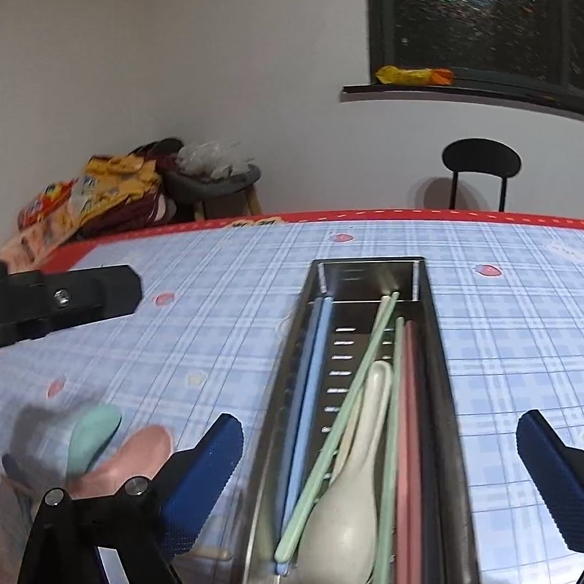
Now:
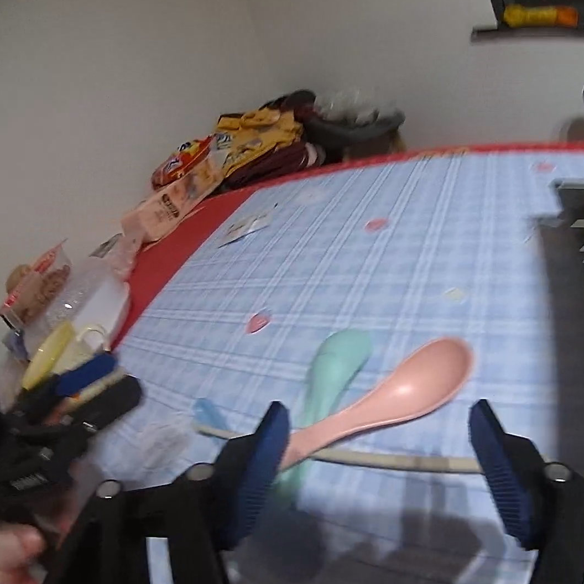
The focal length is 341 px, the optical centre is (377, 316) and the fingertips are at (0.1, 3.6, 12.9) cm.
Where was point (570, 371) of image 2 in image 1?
[256, 468]
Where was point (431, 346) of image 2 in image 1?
[143, 431]
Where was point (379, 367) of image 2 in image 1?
[121, 443]
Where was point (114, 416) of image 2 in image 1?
out of view
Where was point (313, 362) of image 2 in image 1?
[73, 433]
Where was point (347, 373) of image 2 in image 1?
[95, 445]
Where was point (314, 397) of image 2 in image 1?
[70, 464]
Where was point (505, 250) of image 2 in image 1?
[257, 333]
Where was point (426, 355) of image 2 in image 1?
[138, 440]
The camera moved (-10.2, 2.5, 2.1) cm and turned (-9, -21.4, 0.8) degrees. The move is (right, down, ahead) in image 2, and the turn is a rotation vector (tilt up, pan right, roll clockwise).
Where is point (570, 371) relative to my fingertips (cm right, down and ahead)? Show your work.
In image 1: (256, 468)
Lens distortion: too large to triangulate
Depth by eye: about 17.6 cm
Right of the camera: about 11.4 cm
Down from the camera: about 3.2 cm
From the fingertips = (right, down, depth) - fingertips = (11.4, 3.2, 17.6) - (0.1, 3.6, 12.9) = (11.3, -0.4, 4.7) cm
Between the fingers? no
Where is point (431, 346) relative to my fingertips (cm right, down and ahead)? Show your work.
In image 1: (143, 431)
Lens distortion: too large to triangulate
Depth by eye: about 19.6 cm
Right of the camera = (x - centre x) * depth / focal length = (431 - 377) * 19.6 / 341 = 3.1 cm
Down from the camera = (y - centre y) * depth / focal length = (346 - 316) * 19.6 / 341 = 1.7 cm
From the fingertips = (right, down, depth) - fingertips = (3.1, 1.7, 19.6) - (0.1, 3.6, 12.9) = (3.0, -1.9, 6.7) cm
Between the fingers? no
